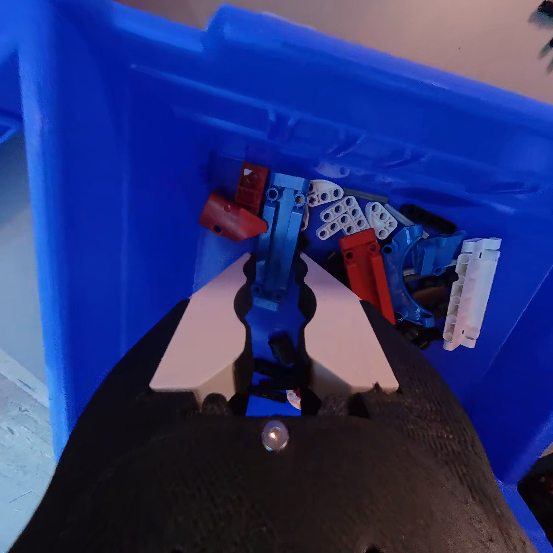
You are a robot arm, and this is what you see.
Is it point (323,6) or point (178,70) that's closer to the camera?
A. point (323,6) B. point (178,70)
B
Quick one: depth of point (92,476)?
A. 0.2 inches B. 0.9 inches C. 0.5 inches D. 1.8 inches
D
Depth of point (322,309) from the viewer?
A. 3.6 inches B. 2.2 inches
A
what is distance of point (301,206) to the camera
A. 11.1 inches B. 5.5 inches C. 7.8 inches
B
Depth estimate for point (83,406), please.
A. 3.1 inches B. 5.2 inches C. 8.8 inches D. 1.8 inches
A
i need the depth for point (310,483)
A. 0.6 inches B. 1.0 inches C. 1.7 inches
C
